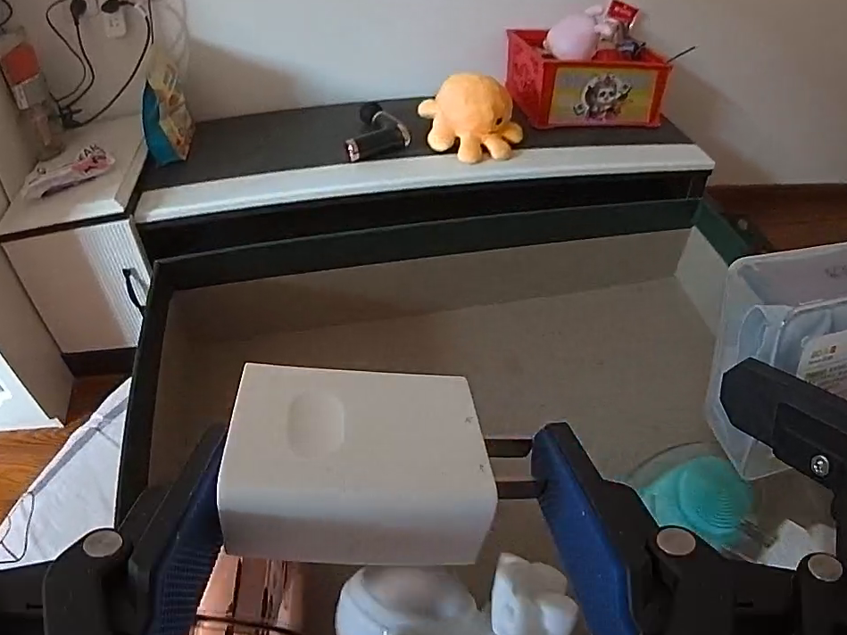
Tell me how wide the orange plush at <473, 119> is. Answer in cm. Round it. 17 centimeters.
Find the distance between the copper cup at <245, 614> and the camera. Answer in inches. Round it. 5 inches.
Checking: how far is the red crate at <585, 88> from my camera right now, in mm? 1042 millimeters.
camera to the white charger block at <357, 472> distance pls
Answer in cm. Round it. 9 centimeters.
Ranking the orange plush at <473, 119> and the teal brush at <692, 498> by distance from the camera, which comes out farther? The orange plush.
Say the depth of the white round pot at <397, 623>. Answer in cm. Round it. 13 centimeters.
